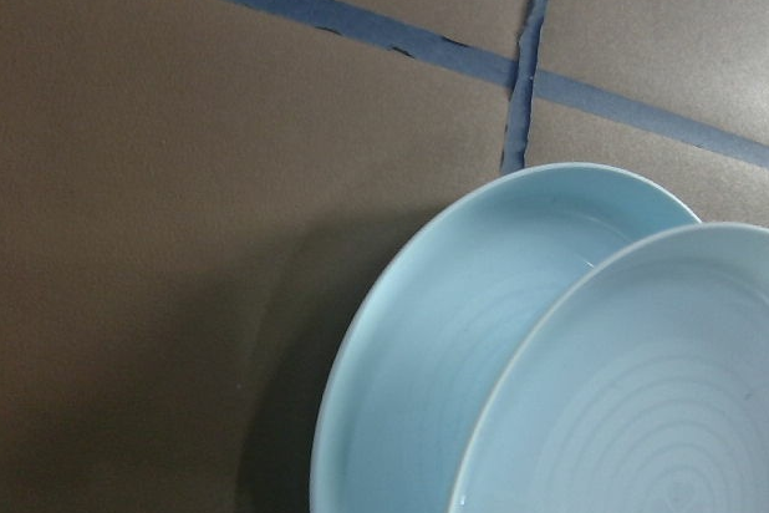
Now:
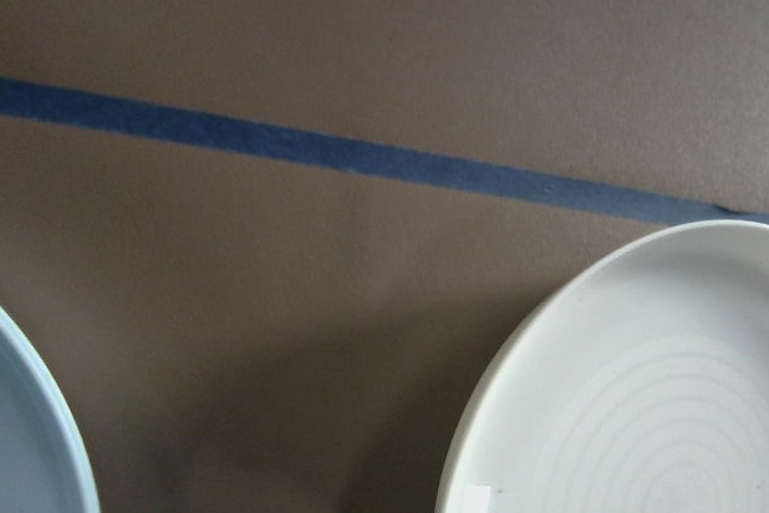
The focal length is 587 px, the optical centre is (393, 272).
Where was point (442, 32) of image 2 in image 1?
out of view
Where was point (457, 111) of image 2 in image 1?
out of view
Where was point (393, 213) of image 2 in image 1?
out of view
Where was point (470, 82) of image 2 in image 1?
out of view
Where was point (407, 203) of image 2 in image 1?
out of view
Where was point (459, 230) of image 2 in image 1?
out of view
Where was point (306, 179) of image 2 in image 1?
out of view
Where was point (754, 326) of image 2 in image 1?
out of view
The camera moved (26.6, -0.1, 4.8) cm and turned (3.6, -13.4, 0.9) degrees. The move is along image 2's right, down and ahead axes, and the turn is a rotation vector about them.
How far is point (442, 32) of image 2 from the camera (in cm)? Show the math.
Same point in image 1: out of view, so can't triangulate
Depth ≈ 17.7 cm
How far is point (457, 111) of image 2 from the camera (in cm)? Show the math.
Same point in image 1: out of view, so can't triangulate
Depth ≈ 17.8 cm
